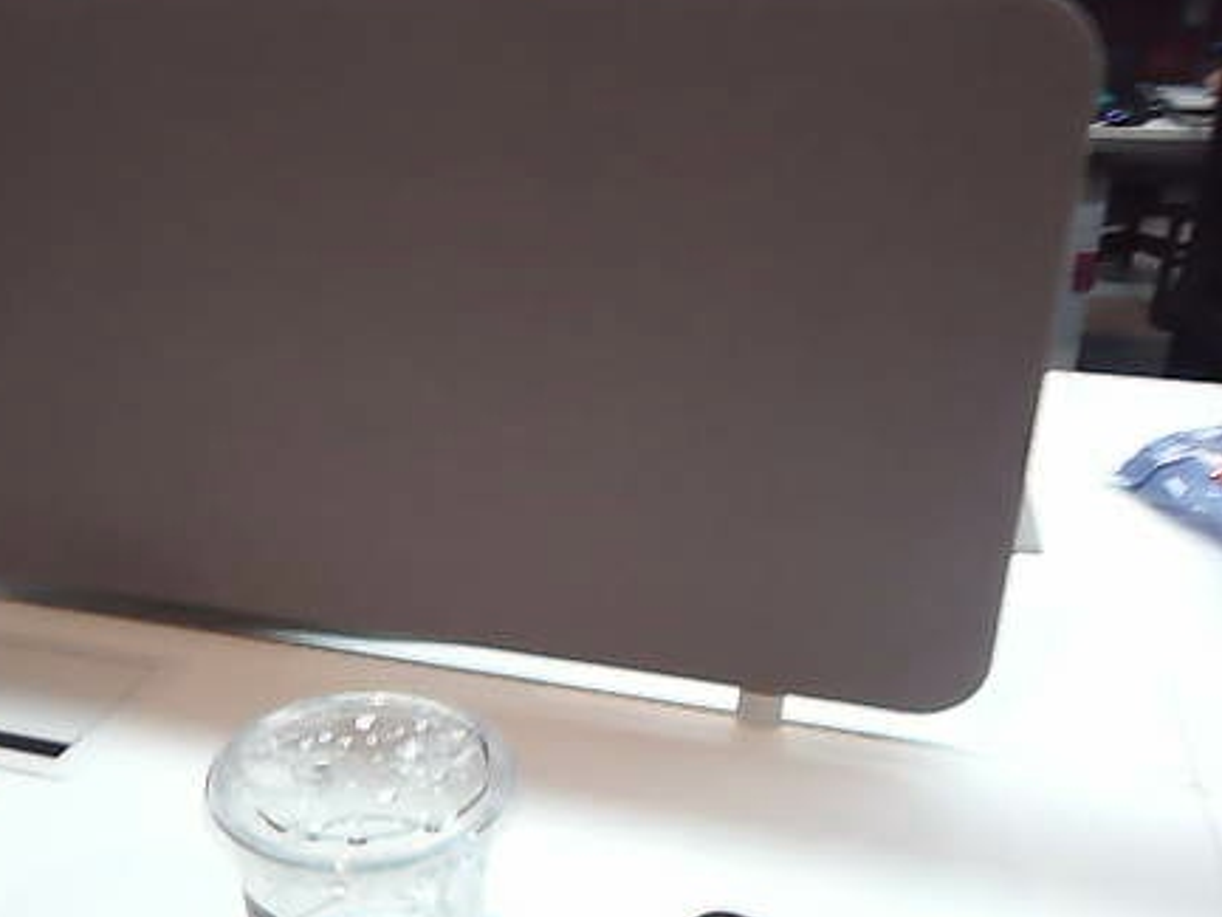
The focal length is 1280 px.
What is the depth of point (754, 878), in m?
0.540
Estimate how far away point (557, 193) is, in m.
0.559
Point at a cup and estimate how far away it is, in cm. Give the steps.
Position in the image: (359, 802)
Edges: (242, 868), (482, 907)
Size in the image = √((482 - 242)² + (907 - 868)²) = 243 px
Actual size ≈ 7.6 cm
Distance = focal length · actual size / size in the image = 1280 · 7.6 / 243 = 40.0 cm
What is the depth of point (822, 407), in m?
0.564
